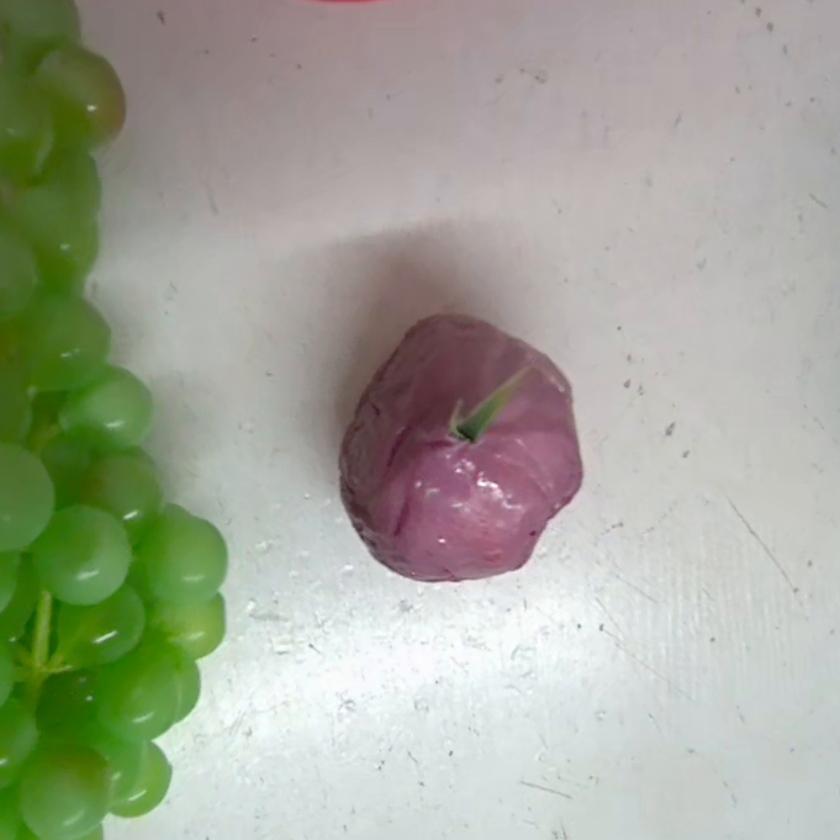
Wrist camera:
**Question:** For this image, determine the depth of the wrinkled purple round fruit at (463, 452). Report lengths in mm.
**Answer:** 176mm

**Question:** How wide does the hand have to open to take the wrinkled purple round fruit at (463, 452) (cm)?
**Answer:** 5.0cm

